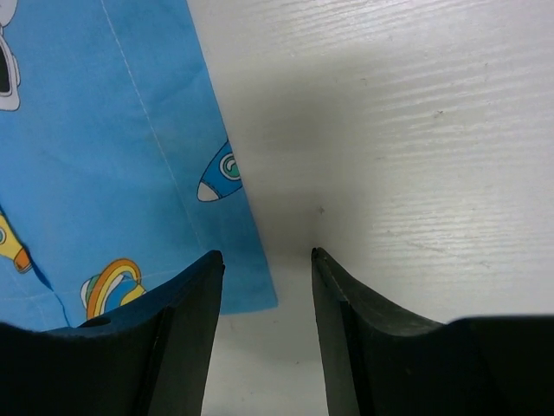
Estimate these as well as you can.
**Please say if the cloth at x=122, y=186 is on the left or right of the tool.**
left

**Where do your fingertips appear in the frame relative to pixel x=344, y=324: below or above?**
above

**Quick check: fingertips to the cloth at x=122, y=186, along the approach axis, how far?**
0.9 in

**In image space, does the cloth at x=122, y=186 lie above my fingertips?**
yes

